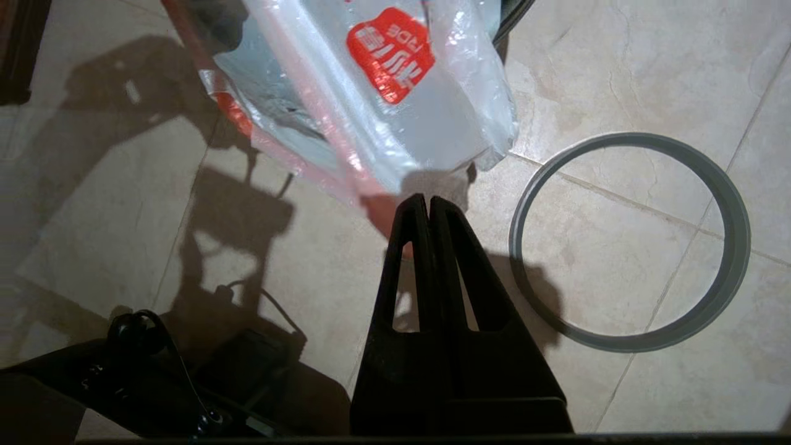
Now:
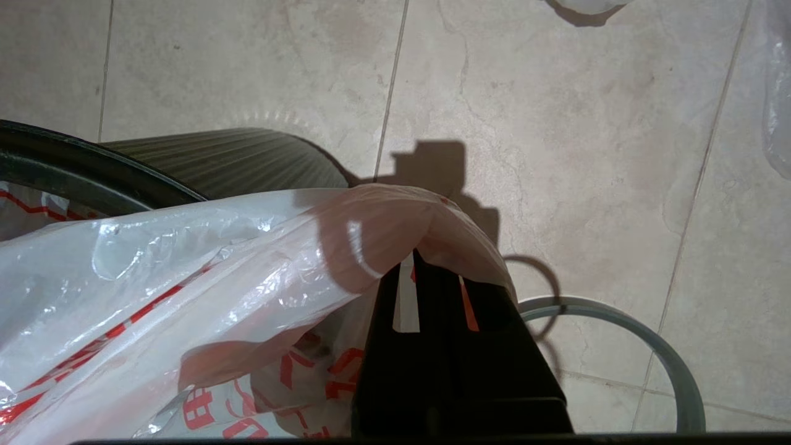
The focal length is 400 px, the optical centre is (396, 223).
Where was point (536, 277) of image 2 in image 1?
[625, 114]
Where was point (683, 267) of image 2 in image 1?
[756, 126]
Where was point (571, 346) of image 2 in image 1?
[642, 179]
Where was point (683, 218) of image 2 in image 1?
[766, 82]
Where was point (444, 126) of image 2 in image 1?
out of view
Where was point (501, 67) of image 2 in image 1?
out of view
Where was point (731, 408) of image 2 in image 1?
[772, 257]
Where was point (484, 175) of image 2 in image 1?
[599, 21]
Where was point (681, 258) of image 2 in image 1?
[757, 118]
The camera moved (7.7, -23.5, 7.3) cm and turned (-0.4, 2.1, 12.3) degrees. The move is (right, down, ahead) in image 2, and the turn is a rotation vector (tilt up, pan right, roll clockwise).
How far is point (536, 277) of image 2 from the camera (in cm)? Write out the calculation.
Same point in image 1: (625, 114)
Lens distortion: small
Without the rotation = (625, 114) rotated by (0.4, -2.1, -12.3) degrees = (578, 69)
Shift in y = 69 − 277 = -208 px
Pixels from centre = 69 − 223 = -154 px
Depth = (focal length × move down − pixels from centre × move ahead) ÷ shift = (400 × (-23.5) − (-154) × 7.3) ÷ (-208) = (-9400 − (-1124.2)) ÷ (-208) = -8275.8 ÷ (-208) = 39.8 cm
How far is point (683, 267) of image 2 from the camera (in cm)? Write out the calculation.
Same point in image 1: (756, 126)
Lens distortion: small
Without the rotation = (756, 126) rotated by (0.4, -2.1, -12.3) degrees = (703, 55)
Shift in y = 55 − 267 = -212 px
Pixels from centre = 55 − 223 = -168 px
Depth = (focal length × move down − pixels from centre × move ahead) ÷ shift = (400 × (-23.5) − (-168) × 7.3) ÷ (-212) = (-9400 − (-1226.4)) ÷ (-212) = -8173.6 ÷ (-212) = 38.6 cm
